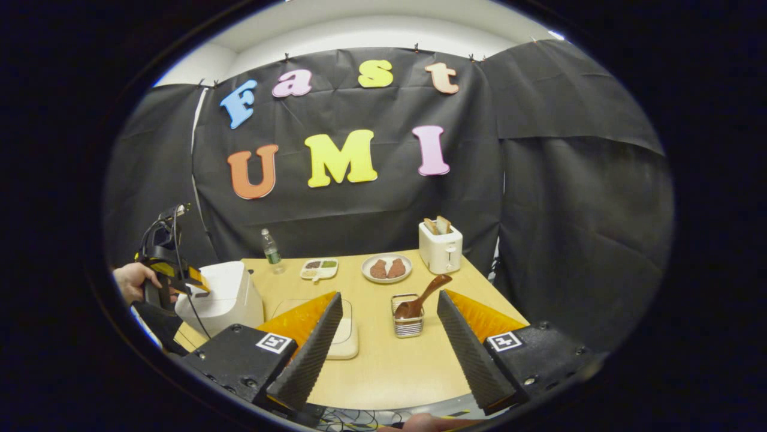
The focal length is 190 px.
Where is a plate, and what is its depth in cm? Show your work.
Position in the image: (387, 257)
Endpoints: (361, 268), (411, 268)
Size in the image = 411 - 361 = 50 px
Actual size ≈ 19.6 cm
Depth = focal length * actual size / size in the image = 190 * 19.6 / 50 = 74.5 cm
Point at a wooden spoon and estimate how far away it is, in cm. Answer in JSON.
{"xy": [408, 309], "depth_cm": 39.8}
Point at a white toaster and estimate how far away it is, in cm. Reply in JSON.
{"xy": [440, 248], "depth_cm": 62.0}
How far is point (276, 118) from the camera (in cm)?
74.5
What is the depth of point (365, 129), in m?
0.849
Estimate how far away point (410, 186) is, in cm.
93.1
